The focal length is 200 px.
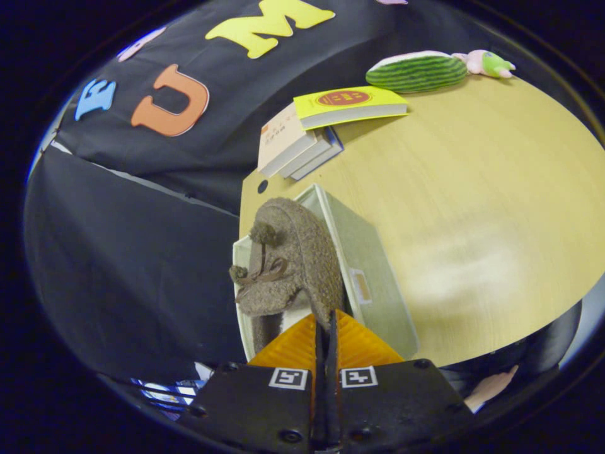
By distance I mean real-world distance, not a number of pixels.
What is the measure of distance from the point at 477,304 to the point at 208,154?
96.9cm

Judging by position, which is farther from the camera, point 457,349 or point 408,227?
point 408,227

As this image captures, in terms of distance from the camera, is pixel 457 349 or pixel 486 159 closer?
pixel 457 349

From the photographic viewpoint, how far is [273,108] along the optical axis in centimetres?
61.4

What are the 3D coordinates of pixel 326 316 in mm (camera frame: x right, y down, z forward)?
(15, 70, 124)

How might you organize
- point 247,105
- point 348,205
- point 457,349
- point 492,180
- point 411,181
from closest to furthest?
point 457,349
point 492,180
point 411,181
point 348,205
point 247,105

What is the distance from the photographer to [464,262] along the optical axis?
8.75 inches

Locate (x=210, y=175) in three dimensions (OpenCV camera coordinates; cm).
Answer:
(-42.5, -26.7, 83.6)

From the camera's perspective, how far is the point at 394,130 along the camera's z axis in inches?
15.55

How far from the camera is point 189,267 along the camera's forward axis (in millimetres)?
791

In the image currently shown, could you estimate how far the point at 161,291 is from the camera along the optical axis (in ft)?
2.150

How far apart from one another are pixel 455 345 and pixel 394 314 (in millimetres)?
125

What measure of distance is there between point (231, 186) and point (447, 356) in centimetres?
102.4

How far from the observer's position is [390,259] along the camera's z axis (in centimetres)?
31.4

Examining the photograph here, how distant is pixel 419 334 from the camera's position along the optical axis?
222 millimetres

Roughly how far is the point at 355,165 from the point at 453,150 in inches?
9.05

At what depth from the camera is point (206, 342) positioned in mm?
700

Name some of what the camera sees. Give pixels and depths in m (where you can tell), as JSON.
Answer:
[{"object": "wooden table", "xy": [482, 208], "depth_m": 0.223}, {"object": "yellow book", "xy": [348, 104], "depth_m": 0.370}, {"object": "pale storage box", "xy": [377, 272]}, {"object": "fuzzy brown shoe", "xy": [292, 258]}, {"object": "watermelon plush", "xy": [416, 70]}]
